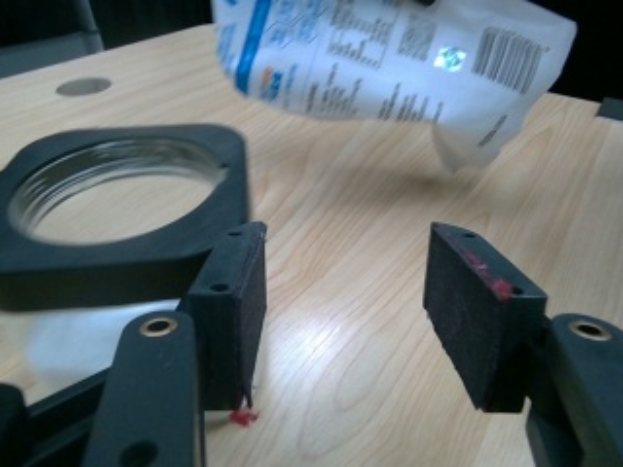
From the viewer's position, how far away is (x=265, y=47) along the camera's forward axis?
209mm

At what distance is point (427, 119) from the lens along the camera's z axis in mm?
213

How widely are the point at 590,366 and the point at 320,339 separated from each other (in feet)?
0.419

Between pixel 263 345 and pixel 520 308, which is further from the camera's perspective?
pixel 263 345

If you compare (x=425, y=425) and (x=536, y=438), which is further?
(x=425, y=425)

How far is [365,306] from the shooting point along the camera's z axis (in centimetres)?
19.4

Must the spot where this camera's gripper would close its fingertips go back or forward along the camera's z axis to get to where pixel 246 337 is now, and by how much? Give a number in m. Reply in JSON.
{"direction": "back", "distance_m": 0.037}

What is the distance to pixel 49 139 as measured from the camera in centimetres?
14.0

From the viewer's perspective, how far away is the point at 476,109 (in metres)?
0.210

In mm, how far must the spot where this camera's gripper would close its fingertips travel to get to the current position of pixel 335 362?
72

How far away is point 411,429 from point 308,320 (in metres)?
0.061

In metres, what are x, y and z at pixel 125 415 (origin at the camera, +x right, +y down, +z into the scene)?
(-0.022, 0.022, 0.050)

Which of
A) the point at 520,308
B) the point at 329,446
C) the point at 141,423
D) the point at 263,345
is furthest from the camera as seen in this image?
the point at 263,345

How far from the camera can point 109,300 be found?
0.101 meters

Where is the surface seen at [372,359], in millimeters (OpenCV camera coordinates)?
(25, 51, 172)

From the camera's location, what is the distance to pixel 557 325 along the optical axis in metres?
0.068

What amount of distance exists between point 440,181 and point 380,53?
4.02 inches

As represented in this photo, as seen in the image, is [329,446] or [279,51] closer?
[329,446]

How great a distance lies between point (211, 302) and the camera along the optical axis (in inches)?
2.75

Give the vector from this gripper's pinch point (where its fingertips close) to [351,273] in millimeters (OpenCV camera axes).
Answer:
(12, 12, 96)

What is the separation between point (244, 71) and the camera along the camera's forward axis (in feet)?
0.694

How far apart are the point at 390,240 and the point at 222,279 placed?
0.166 m

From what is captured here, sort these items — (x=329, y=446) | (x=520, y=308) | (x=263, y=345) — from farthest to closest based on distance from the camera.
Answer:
(x=263, y=345)
(x=329, y=446)
(x=520, y=308)

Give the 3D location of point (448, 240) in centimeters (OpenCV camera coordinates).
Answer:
(3.0, 0.1, 9.2)

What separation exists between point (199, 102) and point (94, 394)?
349mm

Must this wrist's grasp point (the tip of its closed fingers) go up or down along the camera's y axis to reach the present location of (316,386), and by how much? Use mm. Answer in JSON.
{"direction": "down", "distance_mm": 51}

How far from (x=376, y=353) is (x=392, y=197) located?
0.378 feet
